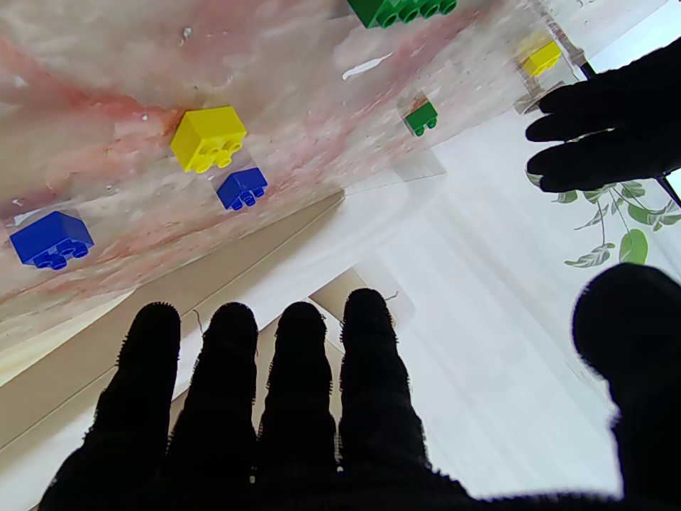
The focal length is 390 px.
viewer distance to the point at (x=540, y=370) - 0.721 metres
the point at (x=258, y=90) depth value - 0.225 metres
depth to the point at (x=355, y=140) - 0.439 metres
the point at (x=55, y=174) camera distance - 0.184 metres
